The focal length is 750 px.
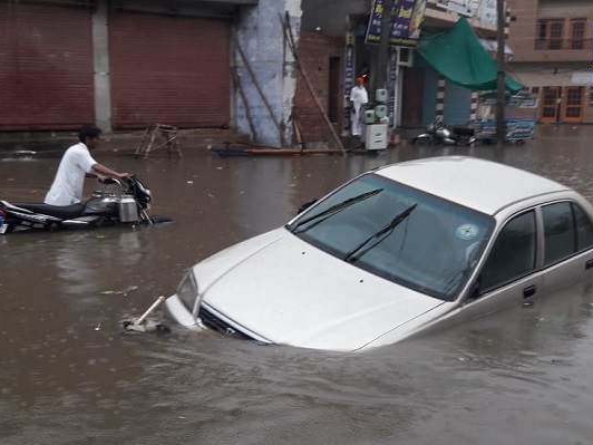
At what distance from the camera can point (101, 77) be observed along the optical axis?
17.7 m

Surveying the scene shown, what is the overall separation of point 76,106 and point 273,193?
7265 millimetres

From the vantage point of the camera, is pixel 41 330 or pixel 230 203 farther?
pixel 230 203

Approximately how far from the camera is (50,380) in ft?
13.7

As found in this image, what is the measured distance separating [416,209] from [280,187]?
7.62 meters

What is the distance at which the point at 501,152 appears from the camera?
23026mm

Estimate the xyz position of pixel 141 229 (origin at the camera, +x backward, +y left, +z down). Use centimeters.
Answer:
(-898, 184, 8)

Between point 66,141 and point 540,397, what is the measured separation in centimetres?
1479

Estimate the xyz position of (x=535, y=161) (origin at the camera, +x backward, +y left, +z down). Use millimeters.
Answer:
(-19899, -6341, -1626)

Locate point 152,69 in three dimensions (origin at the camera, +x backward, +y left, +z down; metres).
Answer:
(-18.48, 3.52, -3.73)

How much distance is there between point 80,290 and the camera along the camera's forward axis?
6217mm

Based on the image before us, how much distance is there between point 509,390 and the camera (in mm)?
4184

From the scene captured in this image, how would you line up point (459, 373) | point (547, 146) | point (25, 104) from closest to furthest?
point (459, 373) < point (25, 104) < point (547, 146)

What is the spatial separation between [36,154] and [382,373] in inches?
536

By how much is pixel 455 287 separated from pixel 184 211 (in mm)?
6198

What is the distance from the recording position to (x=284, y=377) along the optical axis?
13.5ft

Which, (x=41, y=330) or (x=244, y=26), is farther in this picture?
(x=244, y=26)

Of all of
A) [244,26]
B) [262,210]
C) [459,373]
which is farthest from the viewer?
[244,26]

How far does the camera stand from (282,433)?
3.60 metres

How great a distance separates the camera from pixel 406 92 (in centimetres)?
2912

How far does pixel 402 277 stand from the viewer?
16.0 feet

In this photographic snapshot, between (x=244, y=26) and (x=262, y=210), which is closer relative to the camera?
(x=262, y=210)

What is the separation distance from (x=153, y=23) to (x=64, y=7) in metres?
2.29
